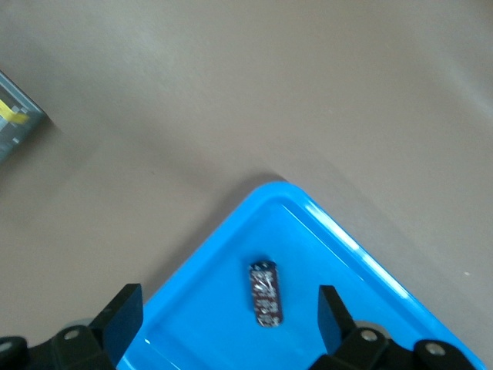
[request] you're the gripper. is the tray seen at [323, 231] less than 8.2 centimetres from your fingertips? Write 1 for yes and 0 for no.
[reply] 0
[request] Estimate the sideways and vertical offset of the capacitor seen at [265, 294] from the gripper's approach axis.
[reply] Right by 0.03 metres, then down by 0.05 metres.
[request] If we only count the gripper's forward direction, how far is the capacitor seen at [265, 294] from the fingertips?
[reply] 0.13 metres.
